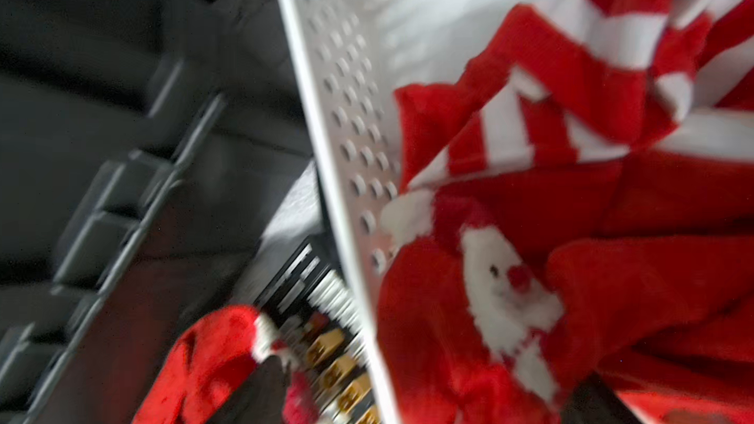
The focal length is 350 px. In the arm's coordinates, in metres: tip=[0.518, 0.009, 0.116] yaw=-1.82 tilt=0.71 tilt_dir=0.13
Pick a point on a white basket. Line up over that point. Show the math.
White basket: pixel (327, 56)
Going straight down, the gripper lands at: (437, 364)
Offset right in the picture ≈ -0.058 m
Offset up in the picture ≈ 0.110 m
Picture right, in the arm's axes = (cos(yaw), sin(yaw)) = (cos(-1.82), sin(-1.82)) = (-0.247, -0.969)
Picture up, in the arm's axes = (-sin(yaw), cos(yaw)) = (0.969, -0.247)
Move = offset right · picture right + offset up · picture up = -0.058 · (-0.247, -0.969) + 0.110 · (0.969, -0.247) = (0.121, 0.029) m
New position = tip + move = (0.518, 0.009) + (0.121, 0.029) = (0.639, 0.038) m
Length of the move = √(0.121² + 0.029²) = 0.124 m
Lined up before the move (within 0.02 m)? 0.124 ≥ 0.02, so no
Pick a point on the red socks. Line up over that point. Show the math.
Red socks: pixel (698, 303)
Going straight down, the gripper lands at: (437, 364)
Offset right in the picture ≈ 0.068 m
Offset up in the picture ≈ 0.019 m
Picture right, in the arm's axes = (cos(yaw), sin(yaw)) = (cos(-1.82), sin(-1.82)) = (-0.247, -0.969)
Picture up, in the arm's axes = (-sin(yaw), cos(yaw)) = (0.969, -0.247)
Move = offset right · picture right + offset up · picture up = 0.068 · (-0.247, -0.969) + 0.019 · (0.969, -0.247) = (0.002, -0.071) m
New position = tip + move = (0.518, 0.009) + (0.002, -0.071) = (0.520, -0.062) m
Length of the move = √(0.002² + (-0.071)²) = 0.071 m
Lined up before the move (within 0.02 m)? 0.071 ≥ 0.02, so no
